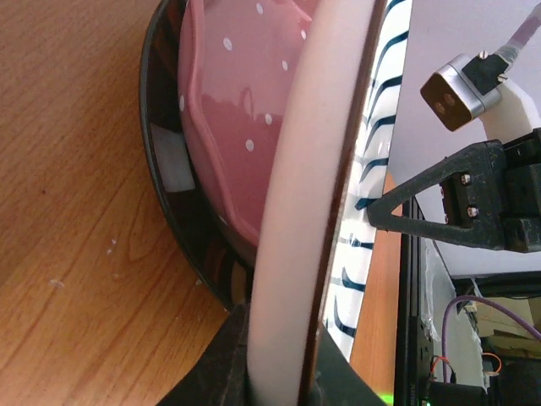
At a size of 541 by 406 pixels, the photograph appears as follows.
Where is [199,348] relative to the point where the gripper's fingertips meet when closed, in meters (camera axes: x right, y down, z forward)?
(-0.034, 0.034, 0.061)

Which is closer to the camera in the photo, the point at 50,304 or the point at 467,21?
the point at 50,304

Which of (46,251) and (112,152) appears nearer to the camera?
(46,251)

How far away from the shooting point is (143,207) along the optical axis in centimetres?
14.7

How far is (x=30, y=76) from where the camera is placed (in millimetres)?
120

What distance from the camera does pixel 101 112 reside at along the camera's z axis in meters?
0.140

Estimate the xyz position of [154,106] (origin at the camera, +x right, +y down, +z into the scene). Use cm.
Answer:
(-4.4, -3.8, 12.7)

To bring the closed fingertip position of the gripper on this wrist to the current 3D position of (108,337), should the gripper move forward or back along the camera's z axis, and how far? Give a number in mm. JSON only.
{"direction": "forward", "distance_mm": 29}

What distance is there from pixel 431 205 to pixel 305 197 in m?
0.582

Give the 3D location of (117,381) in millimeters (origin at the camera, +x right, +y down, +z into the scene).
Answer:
(-57, 67, 123)

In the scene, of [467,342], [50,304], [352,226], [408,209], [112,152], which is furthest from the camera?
[467,342]

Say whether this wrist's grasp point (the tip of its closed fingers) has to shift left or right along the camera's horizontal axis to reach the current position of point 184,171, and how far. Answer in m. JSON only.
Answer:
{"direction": "left", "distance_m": 0.035}

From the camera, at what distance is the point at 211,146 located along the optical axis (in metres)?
0.131

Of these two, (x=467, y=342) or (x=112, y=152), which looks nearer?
(x=112, y=152)

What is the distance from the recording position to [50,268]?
0.372 feet

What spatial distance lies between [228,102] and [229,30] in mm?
39

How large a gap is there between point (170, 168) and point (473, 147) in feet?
0.603

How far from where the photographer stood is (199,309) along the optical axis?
16.1 cm

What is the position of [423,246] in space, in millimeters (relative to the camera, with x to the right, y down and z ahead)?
(251, 68, 529)

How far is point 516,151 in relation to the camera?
20.1 centimetres

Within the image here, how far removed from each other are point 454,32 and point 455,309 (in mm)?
501

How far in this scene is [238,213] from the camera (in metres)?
0.144

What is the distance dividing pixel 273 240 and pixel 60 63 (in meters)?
0.129

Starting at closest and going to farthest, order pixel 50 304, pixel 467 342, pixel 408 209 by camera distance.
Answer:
1. pixel 50 304
2. pixel 408 209
3. pixel 467 342

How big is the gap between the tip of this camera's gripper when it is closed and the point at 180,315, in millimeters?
72

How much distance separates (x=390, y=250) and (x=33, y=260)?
0.383 m

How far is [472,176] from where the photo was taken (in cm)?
20.5
